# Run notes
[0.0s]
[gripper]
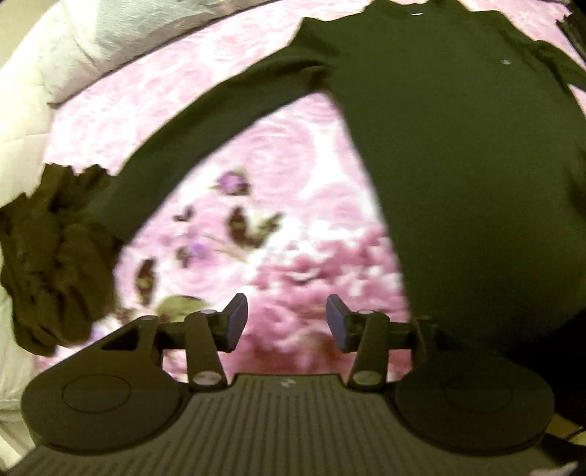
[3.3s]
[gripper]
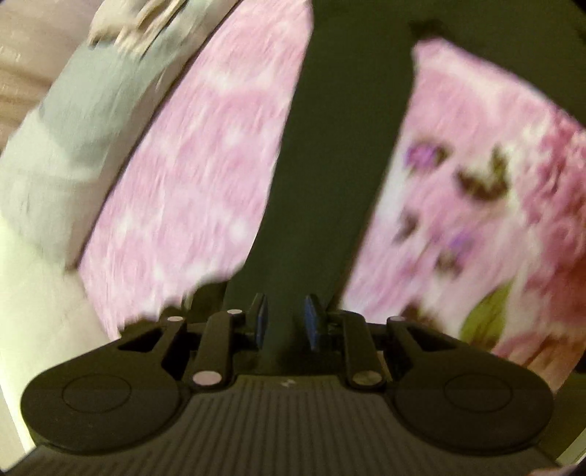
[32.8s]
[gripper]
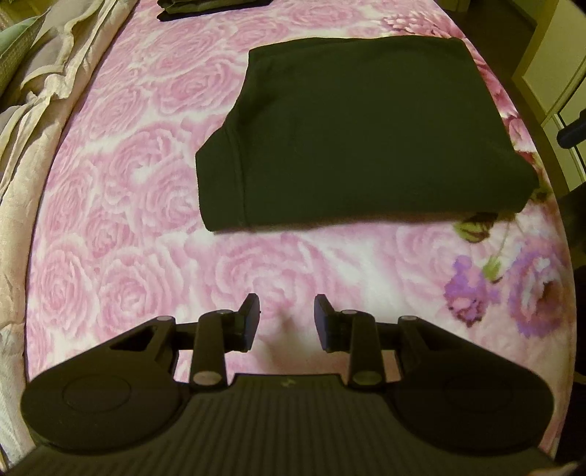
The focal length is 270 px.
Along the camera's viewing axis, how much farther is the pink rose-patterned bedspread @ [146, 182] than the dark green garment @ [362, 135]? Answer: approximately 53mm
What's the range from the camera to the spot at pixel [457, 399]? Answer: approximately 50mm
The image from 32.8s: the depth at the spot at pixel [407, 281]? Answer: approximately 229mm
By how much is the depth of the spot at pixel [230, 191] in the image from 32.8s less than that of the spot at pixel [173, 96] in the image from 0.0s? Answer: 147mm
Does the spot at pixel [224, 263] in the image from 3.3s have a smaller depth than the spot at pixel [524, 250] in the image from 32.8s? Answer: no
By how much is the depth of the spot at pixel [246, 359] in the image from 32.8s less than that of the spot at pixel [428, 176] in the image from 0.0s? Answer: 37mm
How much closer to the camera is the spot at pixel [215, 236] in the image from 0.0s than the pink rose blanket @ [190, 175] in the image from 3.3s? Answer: 56mm
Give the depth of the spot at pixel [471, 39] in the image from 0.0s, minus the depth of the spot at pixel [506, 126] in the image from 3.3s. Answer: 107mm
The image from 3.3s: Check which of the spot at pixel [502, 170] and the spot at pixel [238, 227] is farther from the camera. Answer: the spot at pixel [238, 227]
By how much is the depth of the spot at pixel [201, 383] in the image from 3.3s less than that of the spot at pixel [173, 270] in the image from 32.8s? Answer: 195mm
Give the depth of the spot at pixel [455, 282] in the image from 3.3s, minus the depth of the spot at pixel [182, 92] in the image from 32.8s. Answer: -106mm
